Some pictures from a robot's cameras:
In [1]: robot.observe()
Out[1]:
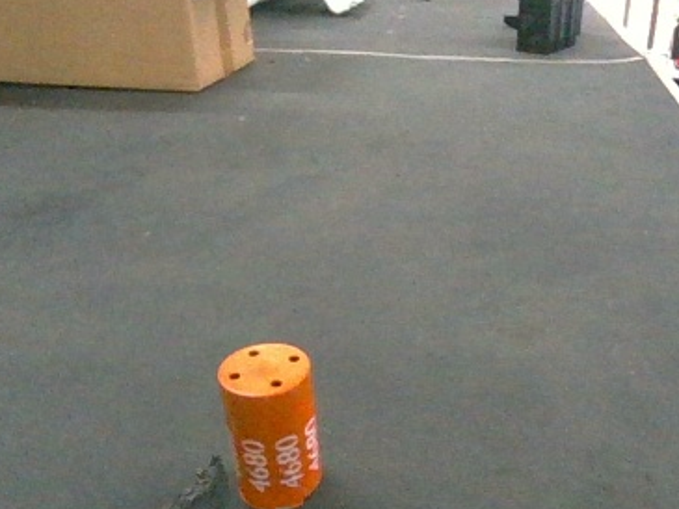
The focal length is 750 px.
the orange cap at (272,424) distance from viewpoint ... 36.4 cm
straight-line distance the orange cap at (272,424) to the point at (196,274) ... 31.6 cm
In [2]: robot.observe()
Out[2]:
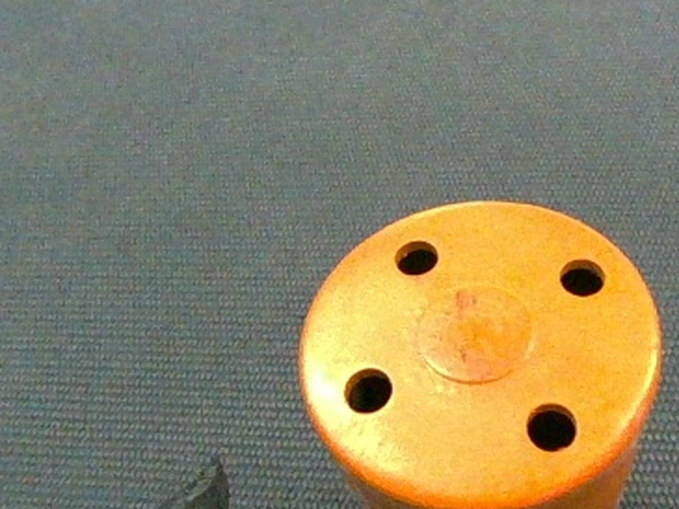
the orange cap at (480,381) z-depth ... 8.8 cm
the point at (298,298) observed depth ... 20.4 cm
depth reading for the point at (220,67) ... 28.1 cm
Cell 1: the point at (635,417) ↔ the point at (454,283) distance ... 21.6 cm
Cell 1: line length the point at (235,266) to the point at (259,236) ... 6.8 cm
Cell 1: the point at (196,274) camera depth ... 66.0 cm
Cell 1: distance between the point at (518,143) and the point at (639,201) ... 22.9 cm
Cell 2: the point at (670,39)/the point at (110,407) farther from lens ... the point at (670,39)
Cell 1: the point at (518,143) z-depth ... 98.6 cm
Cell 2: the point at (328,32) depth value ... 28.5 cm
